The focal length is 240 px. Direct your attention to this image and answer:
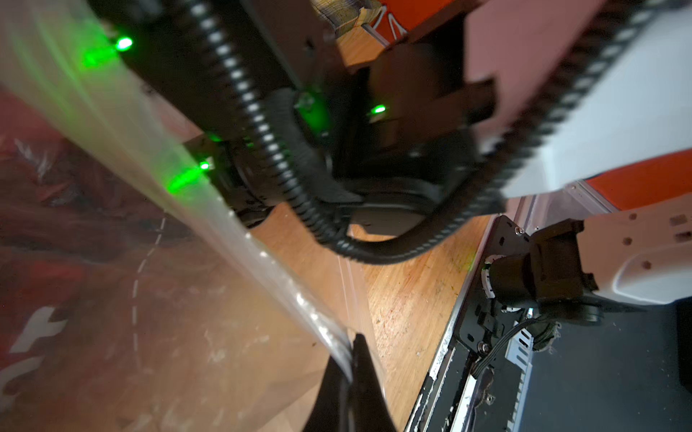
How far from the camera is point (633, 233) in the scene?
0.646ft

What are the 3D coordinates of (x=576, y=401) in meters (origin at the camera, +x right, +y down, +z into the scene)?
(0.304, 0.241, 0.324)

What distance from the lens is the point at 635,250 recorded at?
0.630 ft

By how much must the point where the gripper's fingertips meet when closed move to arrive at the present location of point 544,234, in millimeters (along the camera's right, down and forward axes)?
(215, -25, 171)

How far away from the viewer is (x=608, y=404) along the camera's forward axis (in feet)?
1.108

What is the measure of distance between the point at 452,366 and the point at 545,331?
16.3cm

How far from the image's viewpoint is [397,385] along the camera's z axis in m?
0.266

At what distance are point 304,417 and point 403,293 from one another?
160 mm

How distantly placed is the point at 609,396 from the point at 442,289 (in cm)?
28.9

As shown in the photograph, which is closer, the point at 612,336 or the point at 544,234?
the point at 544,234

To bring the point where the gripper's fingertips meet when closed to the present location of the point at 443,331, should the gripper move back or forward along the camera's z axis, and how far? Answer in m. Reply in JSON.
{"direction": "forward", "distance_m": 0.207}

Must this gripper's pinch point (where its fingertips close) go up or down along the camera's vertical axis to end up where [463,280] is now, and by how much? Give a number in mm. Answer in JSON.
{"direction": "down", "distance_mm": 41}

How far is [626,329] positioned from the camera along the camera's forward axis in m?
0.391

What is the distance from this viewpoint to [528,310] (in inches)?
13.45

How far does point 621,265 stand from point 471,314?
159mm

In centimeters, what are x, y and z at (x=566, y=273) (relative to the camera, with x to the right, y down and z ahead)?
(21.2, 5.9, 23.7)

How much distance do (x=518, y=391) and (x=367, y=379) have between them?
1.168 feet

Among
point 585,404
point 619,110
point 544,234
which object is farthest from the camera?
point 585,404

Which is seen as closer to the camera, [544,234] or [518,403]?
[544,234]

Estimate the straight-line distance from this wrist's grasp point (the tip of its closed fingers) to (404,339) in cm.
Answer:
22.0

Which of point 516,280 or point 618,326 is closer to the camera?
point 516,280

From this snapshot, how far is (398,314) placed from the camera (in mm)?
291

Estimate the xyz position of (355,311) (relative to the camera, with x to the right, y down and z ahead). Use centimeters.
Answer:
(0.7, 11.0, 27.8)

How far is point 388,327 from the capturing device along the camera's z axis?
28.3 centimetres

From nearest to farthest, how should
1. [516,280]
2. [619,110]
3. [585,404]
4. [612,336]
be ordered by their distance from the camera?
[619,110] → [516,280] → [585,404] → [612,336]

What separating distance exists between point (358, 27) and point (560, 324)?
558 millimetres

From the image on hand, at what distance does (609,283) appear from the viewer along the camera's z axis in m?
0.202
